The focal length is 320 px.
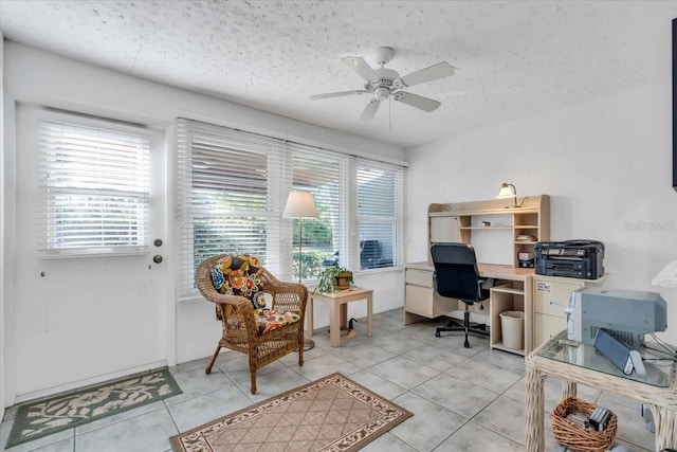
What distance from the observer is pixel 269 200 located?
341 cm

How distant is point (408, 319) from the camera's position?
3928mm

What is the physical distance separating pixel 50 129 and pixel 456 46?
117 inches

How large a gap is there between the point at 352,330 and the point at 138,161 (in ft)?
8.71

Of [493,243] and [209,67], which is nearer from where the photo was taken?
[209,67]

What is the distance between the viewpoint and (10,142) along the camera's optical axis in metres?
2.14

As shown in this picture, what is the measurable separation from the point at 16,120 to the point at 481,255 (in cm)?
454

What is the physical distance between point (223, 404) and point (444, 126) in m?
3.64

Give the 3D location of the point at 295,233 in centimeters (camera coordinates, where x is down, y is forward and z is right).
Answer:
(8, 361, -49)

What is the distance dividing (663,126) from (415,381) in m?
3.03

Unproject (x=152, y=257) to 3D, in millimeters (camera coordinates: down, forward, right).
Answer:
(274, 2752, -1606)

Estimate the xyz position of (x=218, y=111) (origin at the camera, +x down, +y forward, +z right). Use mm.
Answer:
(-1100, 3064, -1156)

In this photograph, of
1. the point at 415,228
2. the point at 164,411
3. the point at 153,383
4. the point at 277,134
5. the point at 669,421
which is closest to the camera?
the point at 669,421

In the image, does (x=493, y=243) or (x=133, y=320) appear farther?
(x=493, y=243)

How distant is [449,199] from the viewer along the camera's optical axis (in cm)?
433

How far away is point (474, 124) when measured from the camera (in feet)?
12.5

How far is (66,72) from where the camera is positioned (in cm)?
232

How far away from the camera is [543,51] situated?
2252 mm

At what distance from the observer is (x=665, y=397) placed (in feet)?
3.70

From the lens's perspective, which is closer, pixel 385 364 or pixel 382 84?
pixel 382 84

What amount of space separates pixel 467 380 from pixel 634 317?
1403 mm

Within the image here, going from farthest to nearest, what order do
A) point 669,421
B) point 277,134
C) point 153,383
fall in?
1. point 277,134
2. point 153,383
3. point 669,421

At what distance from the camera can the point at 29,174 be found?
2240 millimetres
